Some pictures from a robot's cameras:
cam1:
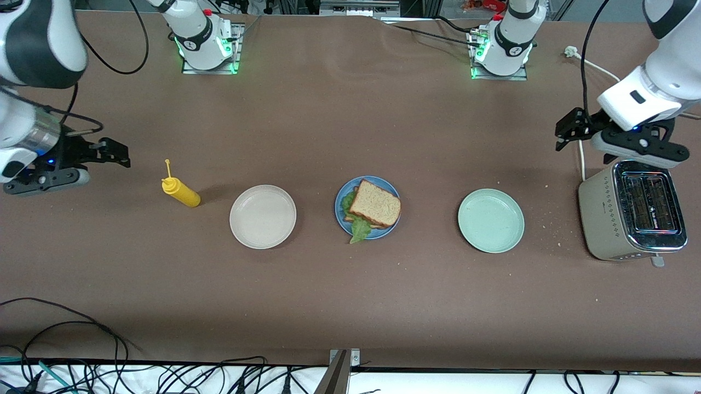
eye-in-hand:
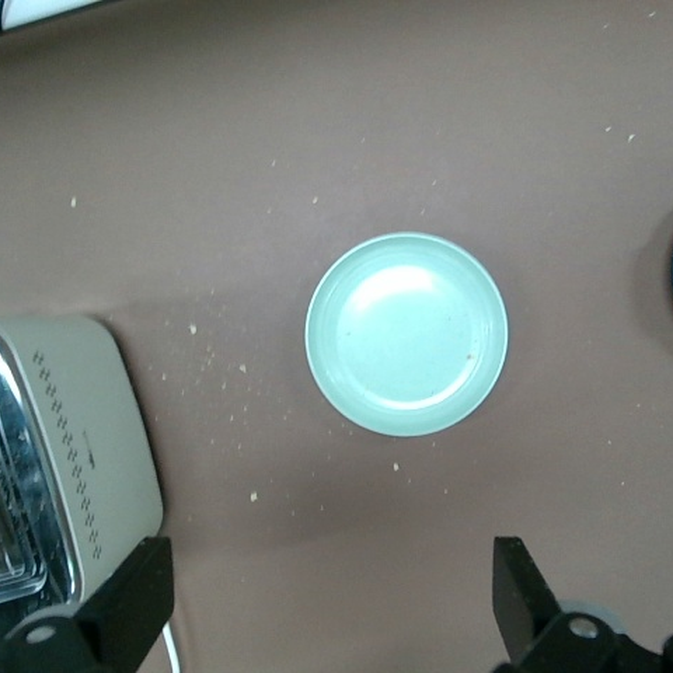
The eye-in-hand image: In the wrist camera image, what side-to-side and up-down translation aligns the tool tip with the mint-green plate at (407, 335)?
4.8 centimeters to the right, 3.5 centimeters up
